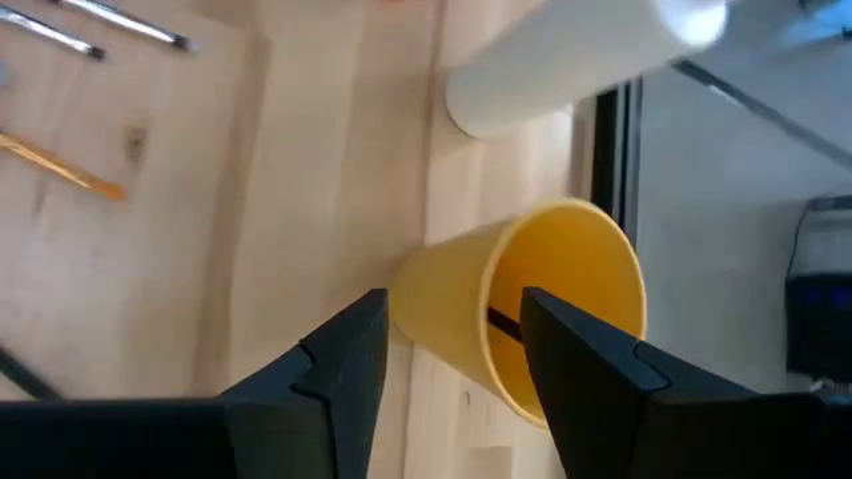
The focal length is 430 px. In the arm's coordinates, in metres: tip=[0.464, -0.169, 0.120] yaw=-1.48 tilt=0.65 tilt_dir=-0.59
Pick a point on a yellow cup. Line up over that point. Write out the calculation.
Yellow cup: at (450, 296)
Where the gripper would land: (336, 301)
Error right in the image ≈ 0.023 m
Error up in the image ≈ 0.003 m
Image right, in the arm's axes = (cos(yaw), sin(yaw)) = (cos(-1.48), sin(-1.48)) = (0.091, -0.996)
Image up, in the arm's axes = (-sin(yaw), cos(yaw)) = (0.996, 0.091)
Move = error right * image right + error up * image up = 0.023 * (0.091, -0.996) + 0.003 * (0.996, 0.091) = (0.005, -0.023) m
Goal = tip + move = (0.464, -0.169) + (0.005, -0.023) = (0.469, -0.192) m
Distance to move = sqrt(0.005^2 + (-0.023)^2) = 0.024 m
Lined up already (within 0.02 m)? 0.024 >= 0.02, so no
